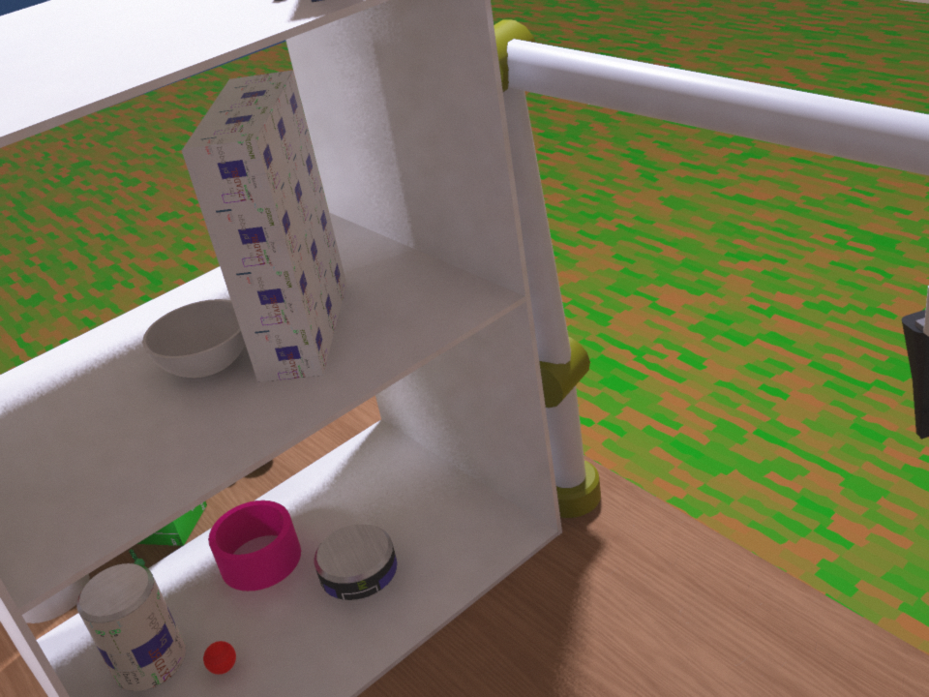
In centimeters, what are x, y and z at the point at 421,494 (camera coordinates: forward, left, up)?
(117.3, 5.0, -17.0)

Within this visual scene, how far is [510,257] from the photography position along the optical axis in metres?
0.912

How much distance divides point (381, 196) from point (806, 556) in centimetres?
147.7

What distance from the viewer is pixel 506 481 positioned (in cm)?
112.4

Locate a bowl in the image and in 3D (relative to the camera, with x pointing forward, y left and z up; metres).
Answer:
(195,337), at (0.930, 0.249, 0.010)

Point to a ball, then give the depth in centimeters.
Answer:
(220, 657), 97.9 centimeters

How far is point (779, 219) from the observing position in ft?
10.896

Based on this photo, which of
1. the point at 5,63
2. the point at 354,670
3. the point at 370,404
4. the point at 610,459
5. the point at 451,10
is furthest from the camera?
the point at 610,459

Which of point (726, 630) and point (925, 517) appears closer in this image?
point (726, 630)

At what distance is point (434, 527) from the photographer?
3.688ft

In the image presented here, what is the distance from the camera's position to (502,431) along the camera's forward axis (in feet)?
3.531

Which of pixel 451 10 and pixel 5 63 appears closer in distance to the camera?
pixel 5 63

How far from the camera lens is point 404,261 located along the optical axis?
3.328ft

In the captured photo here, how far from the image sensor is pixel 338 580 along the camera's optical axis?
103.4 cm

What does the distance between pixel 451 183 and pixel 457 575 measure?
0.414 metres

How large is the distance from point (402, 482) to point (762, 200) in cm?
259.0

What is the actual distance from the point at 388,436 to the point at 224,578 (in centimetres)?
28.1

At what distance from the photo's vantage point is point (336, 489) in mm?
1204

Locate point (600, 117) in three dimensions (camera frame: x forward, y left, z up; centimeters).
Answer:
(427.8, -58.0, 98.5)
